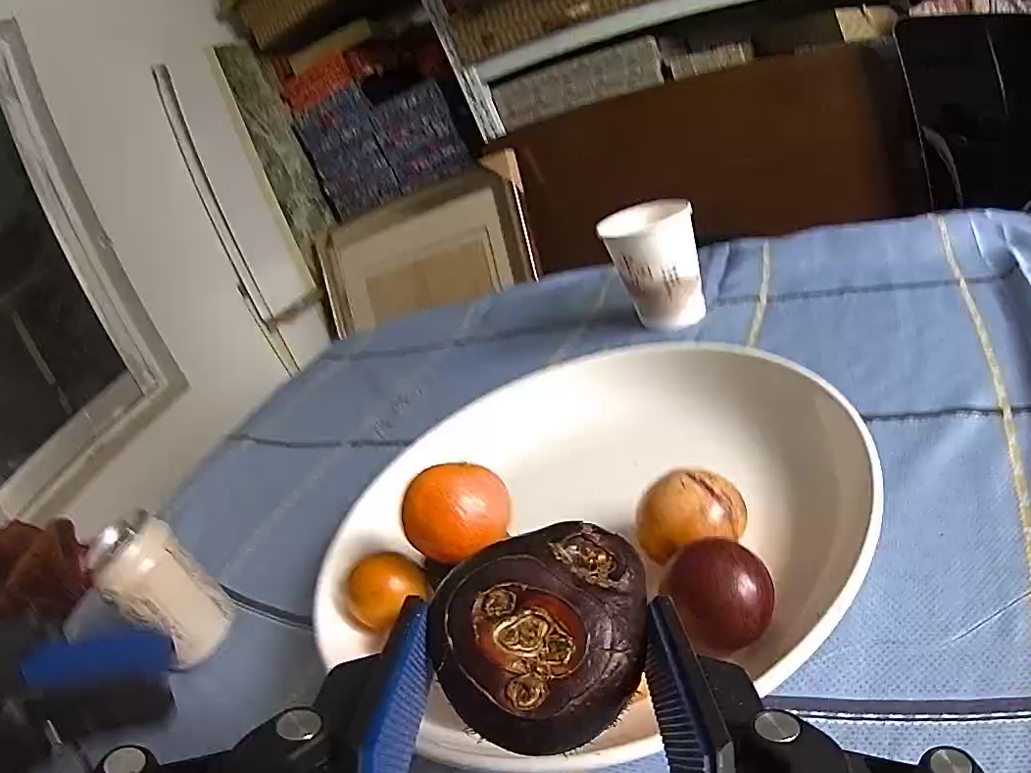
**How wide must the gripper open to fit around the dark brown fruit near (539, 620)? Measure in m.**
It's about 0.040 metres across.

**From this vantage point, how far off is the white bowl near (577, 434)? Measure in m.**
Roughly 0.349 metres.

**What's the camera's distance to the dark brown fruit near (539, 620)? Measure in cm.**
Estimated at 10.8 centimetres.

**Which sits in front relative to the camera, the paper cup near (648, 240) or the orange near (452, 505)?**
The orange is nearer the lens.

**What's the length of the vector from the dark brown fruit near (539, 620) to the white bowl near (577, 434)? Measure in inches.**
Looks like 9.7 inches.

